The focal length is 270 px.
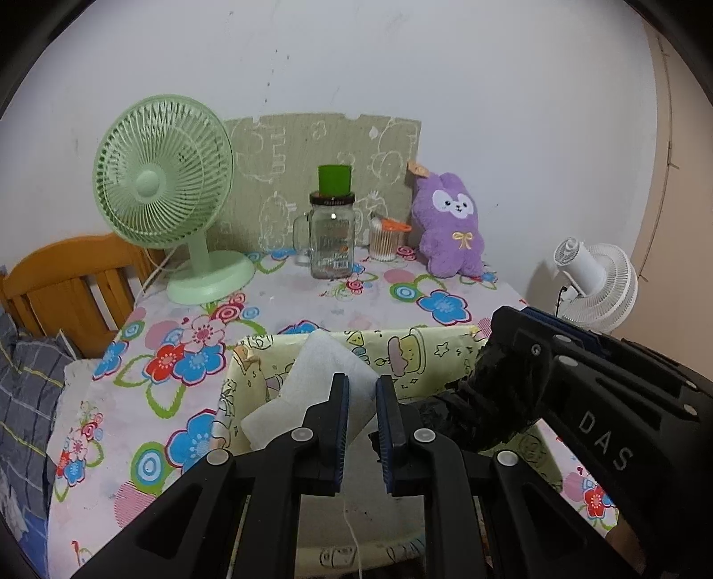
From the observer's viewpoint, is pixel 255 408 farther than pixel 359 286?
No

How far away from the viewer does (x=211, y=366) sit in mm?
291

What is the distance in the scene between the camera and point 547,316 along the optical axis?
0.121 meters

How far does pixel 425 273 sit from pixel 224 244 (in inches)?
16.58

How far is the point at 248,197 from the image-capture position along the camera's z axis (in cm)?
48.3

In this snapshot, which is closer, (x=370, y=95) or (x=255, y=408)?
(x=255, y=408)

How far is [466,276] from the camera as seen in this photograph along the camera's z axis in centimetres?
49.9

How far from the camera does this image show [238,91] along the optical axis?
0.348 meters

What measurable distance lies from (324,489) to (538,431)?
0.141 metres

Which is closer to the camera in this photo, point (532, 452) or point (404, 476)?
point (404, 476)

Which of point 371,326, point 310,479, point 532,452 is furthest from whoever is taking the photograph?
point 371,326

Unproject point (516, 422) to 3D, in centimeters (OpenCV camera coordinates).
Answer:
(8.3, 5.9, 12.0)

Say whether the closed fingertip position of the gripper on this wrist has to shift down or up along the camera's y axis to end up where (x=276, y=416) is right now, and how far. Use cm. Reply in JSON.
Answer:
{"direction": "down", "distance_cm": 2.2}

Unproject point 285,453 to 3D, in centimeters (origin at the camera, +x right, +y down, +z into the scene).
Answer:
(-2.0, 3.9, 6.6)

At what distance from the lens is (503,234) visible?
2.065 feet

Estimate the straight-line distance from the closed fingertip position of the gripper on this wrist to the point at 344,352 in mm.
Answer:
19

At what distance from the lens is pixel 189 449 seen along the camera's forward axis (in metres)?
0.202

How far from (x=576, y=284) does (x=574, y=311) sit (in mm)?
77

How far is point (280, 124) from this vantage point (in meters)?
0.410

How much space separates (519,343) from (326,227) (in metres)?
0.357

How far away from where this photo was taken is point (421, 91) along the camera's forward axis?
15.92 inches

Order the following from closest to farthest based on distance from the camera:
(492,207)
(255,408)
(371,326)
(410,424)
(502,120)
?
(410,424)
(255,408)
(371,326)
(502,120)
(492,207)

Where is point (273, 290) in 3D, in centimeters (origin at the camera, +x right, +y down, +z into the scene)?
(-13.8, -3.5, 43.0)

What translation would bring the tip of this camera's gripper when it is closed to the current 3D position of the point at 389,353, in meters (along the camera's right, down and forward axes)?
(0.024, -0.001, 0.083)

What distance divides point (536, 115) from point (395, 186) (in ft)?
1.443

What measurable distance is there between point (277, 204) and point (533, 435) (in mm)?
545

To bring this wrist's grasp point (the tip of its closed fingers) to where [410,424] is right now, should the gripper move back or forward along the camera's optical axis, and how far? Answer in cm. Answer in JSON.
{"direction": "back", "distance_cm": 4.6}
